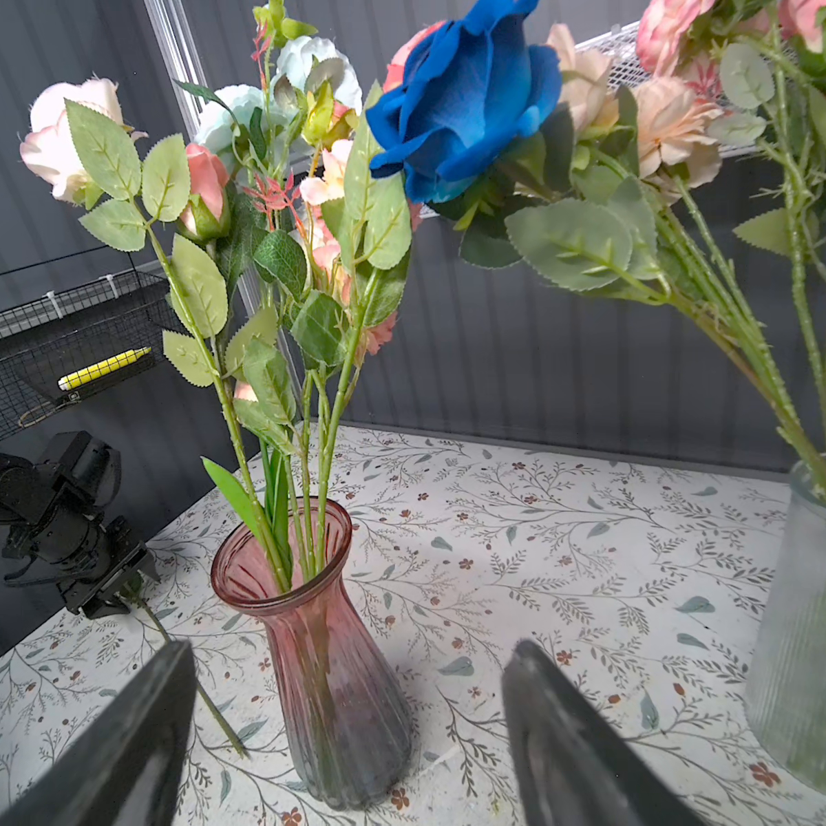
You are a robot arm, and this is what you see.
Which of the deep blue rose at (473, 98) or the pink rose at (661, 64) could be slid right, as the camera sees it, without getting any closer to the other?
(1) the pink rose
(2) the deep blue rose
Answer: (1)
If I crop a thin strip at a time from the right side, which of the pink vase or the pink rose at (661, 64) stays in the picture longer?
(1) the pink vase
(2) the pink rose
Answer: (1)
Adding atmospheric haze in post, where far objects fade toward gray, which of the deep blue rose at (473, 98) or the pink rose at (661, 64) would fade more toward gray?
(1) the deep blue rose
(2) the pink rose
Answer: (2)
To reach the pink vase starting at the deep blue rose at (473, 98), which would be the wrong way to move in the image, left or right?
(1) left
(2) right
Answer: (2)
